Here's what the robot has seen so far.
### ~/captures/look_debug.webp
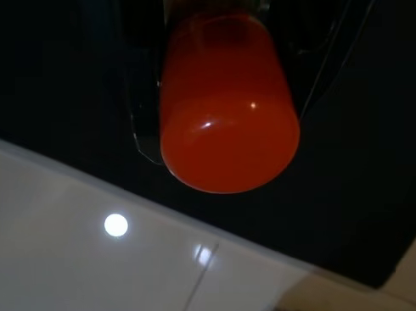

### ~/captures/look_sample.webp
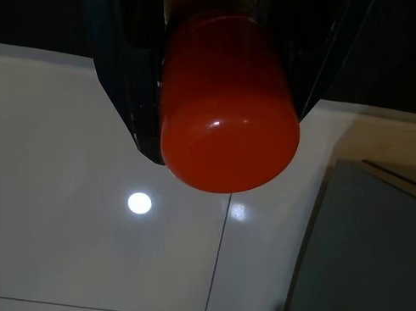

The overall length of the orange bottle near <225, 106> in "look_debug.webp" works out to thirty-eight millimetres.
